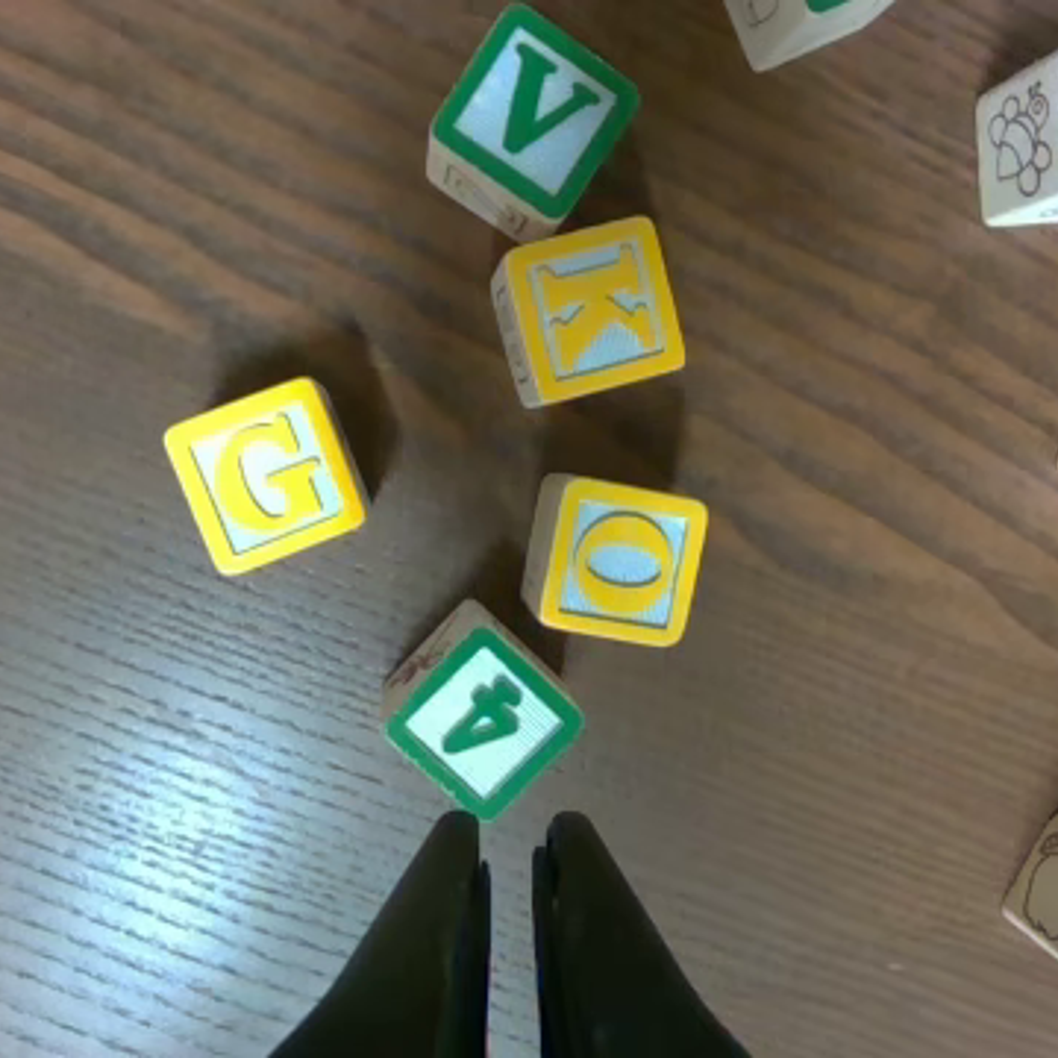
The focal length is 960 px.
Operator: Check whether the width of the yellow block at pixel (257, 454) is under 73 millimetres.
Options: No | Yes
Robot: Yes
